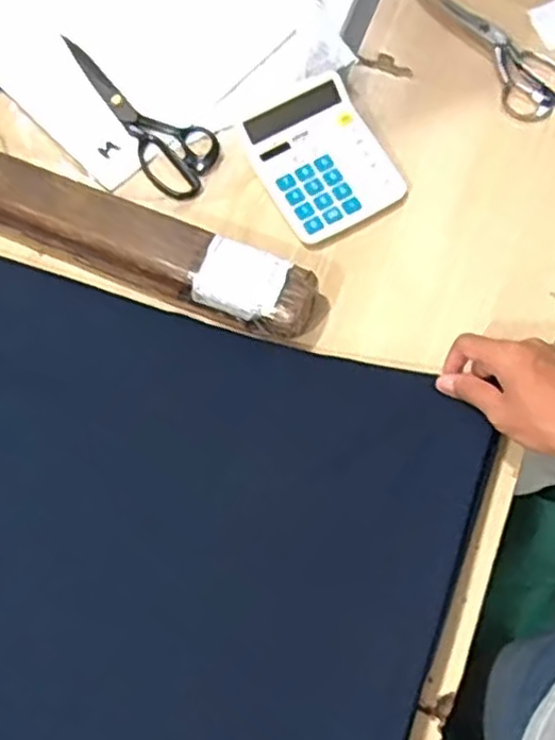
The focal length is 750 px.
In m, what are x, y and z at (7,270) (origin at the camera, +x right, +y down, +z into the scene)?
(-0.251, -0.092, 0.698)

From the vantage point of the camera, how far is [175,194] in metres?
0.744

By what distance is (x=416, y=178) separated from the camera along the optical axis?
2.428ft

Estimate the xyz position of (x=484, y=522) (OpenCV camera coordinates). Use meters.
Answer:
(0.173, 0.128, 0.618)

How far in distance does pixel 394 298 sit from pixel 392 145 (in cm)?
16.6

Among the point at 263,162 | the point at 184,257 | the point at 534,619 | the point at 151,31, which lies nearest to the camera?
the point at 184,257

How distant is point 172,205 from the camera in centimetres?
74.2

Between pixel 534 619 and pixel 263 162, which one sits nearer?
pixel 263 162

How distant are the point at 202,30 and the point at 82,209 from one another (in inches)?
10.46

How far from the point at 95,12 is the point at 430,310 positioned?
0.473m

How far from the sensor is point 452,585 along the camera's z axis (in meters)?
0.600

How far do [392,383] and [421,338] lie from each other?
6.0cm

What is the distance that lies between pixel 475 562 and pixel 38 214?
0.484m

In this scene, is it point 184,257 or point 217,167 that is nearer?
point 184,257

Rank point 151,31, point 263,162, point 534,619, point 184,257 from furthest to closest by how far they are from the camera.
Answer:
point 534,619
point 151,31
point 263,162
point 184,257

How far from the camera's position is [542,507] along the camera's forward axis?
96.1 centimetres

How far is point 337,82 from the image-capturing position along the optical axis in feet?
2.440

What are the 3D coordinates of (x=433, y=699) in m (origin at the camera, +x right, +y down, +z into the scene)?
(0.121, 0.256, 0.566)

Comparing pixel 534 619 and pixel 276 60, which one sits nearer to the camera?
pixel 276 60

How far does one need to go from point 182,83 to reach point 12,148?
7.20 inches

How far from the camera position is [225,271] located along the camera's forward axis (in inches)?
25.86

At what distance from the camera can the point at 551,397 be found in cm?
55.3

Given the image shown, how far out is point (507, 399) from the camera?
57.4 cm
